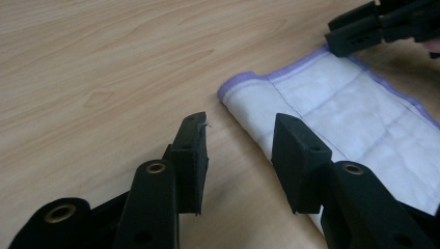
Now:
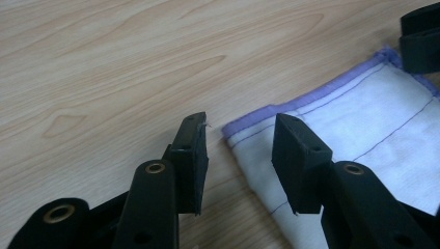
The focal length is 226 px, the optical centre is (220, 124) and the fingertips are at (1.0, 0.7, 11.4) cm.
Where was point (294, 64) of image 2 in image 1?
[265, 54]
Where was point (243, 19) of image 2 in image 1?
[225, 24]
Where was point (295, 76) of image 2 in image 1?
[266, 62]
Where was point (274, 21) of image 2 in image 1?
[249, 25]
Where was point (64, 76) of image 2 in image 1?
[95, 66]
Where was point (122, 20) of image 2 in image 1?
[133, 27]
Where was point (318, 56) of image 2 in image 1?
[282, 48]
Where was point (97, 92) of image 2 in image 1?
[120, 77]
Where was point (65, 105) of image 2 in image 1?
[98, 85]
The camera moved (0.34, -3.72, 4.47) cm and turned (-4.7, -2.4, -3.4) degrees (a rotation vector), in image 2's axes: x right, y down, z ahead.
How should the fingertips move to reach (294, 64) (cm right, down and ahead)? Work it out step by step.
Match in image 1: (265, 54)
Lens distortion: small
Corrected for the turn = (265, 54) rotated by (4.7, 2.4, 3.4) degrees = (281, 36)
Shift in y = 36 - 64 = -28 px
Pixels from centre = 36 - 124 = -88 px
Depth = (focal length * move down - pixels from centre * move ahead) / shift = (226 * (-3.72) - (-88) * 4.47) / (-28) = (-840.72 - (-393.36)) / (-28) = -447.36 / (-28) = 16.0 cm
Right of the camera = (x - centre x) * depth / focal length = (294 - 220) * 16.0 / 226 = 5.2 cm
Down from the camera = (y - centre y) * depth / focal length = (64 - 124) * 16.0 / 226 = -4.2 cm
Offset = (right, down, depth) - fingertips = (5.2, -4.2, 16.0) - (1.0, 0.7, 11.4) = (4.2, -4.9, 4.6) cm
Between the fingers? no
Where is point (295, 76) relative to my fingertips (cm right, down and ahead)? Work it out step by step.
Match in image 1: (266, 62)
Lens distortion: small
Corrected for the turn = (266, 62) rotated by (4.7, 2.4, 3.4) degrees = (282, 44)
Shift in y = 44 - 76 = -32 px
Pixels from centre = 44 - 124 = -80 px
Depth = (focal length * move down - pixels from centre * move ahead) / shift = (226 * (-3.72) - (-80) * 4.47) / (-32) = (-840.72 - (-357.6)) / (-32) = -483.12 / (-32) = 15.1 cm
Right of the camera = (x - centre x) * depth / focal length = (295 - 220) * 15.1 / 226 = 5.0 cm
Down from the camera = (y - centre y) * depth / focal length = (76 - 124) * 15.1 / 226 = -3.2 cm
Offset = (right, down, depth) - fingertips = (5.0, -3.2, 15.1) - (1.0, 0.7, 11.4) = (4.0, -3.9, 3.7) cm
Between the fingers? no
